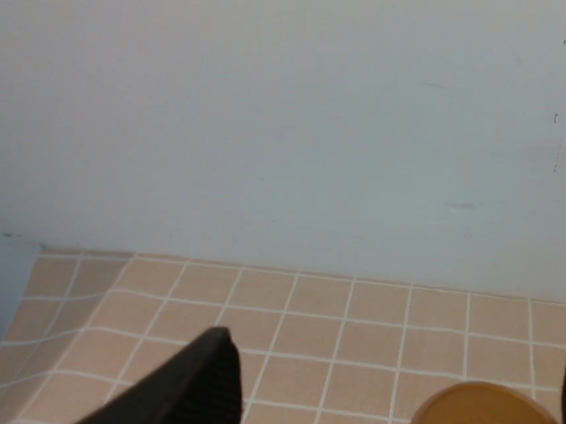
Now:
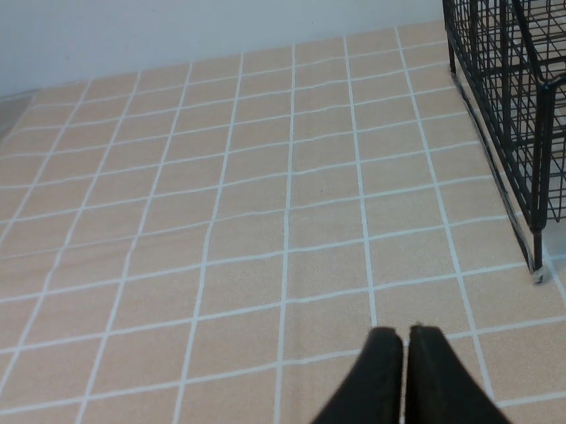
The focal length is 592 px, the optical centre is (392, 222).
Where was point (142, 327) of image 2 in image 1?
out of view
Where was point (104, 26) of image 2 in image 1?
[218, 220]
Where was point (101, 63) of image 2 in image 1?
[204, 248]
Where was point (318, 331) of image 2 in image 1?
out of view
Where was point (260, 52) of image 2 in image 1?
[373, 280]
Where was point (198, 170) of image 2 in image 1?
out of view
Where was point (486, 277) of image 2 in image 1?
out of view
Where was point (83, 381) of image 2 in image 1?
out of view
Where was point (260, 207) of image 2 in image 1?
out of view
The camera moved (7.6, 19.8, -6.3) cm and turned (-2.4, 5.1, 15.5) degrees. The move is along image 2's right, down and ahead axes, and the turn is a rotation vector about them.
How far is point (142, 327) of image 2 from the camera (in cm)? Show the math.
Match in image 1: out of view, so can't triangulate
Depth by eye ~ 31.7 cm
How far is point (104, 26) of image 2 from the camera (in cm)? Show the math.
Match in image 1: (218, 220)
Lens distortion: small
Without the rotation = (218, 220) rotated by (2.4, -5.1, -15.5) degrees = (162, 250)
Disparity in y = 250 - 26 = 224 px
Pixels from centre = 250 - 222 = 28 px
Depth = (focal length * move down - pixels from centre * move ahead) / disparity = (592 * 19.8 - 28 * (-6.3)) / 224 = (11721.6 - (-176.4)) / 224 = 11898 / 224 = 53.1 cm
